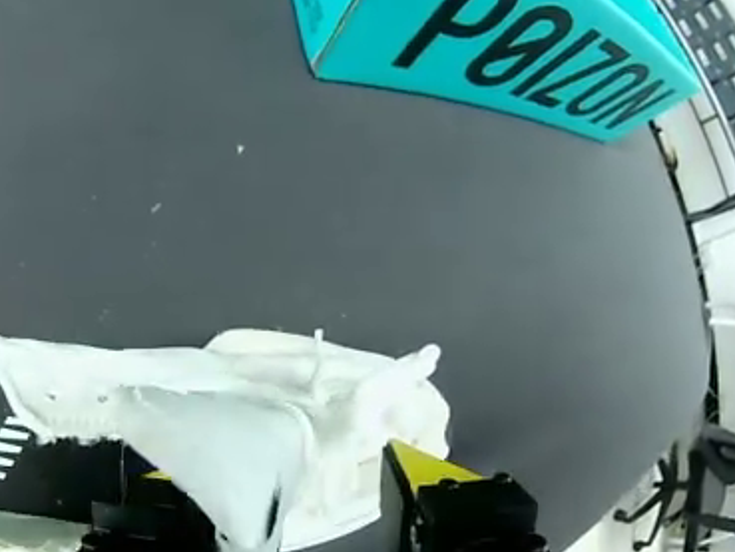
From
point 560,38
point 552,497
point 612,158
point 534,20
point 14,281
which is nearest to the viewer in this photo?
point 14,281

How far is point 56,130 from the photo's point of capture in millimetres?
184

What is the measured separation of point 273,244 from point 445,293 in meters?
0.12

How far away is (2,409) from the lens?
0.12 meters

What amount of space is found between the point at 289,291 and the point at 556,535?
30.4 centimetres

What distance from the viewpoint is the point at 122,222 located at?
0.19 metres

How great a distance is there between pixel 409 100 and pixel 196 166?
0.17 meters

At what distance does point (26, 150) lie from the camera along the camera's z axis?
0.569 ft

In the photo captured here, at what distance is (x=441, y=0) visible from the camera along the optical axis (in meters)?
0.21

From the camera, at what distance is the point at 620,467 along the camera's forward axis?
1.129 feet

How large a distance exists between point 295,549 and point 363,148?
9.86 inches

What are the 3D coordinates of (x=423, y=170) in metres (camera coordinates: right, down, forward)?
(0.040, -0.075, 0.293)

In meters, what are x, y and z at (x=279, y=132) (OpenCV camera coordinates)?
(-0.053, -0.090, 0.248)

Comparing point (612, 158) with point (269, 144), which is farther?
point (612, 158)

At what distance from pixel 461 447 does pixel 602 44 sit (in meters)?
0.32

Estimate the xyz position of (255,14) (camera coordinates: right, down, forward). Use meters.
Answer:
(-0.077, -0.196, 0.263)

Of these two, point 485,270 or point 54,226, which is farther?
point 485,270

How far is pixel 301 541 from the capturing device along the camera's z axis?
0.625 ft

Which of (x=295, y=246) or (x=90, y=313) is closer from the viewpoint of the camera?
(x=90, y=313)

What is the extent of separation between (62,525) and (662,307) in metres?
0.60

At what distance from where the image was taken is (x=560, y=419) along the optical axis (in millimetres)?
308

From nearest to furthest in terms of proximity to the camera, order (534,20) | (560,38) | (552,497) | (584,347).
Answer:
(534,20) < (560,38) < (552,497) < (584,347)

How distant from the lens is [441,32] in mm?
242
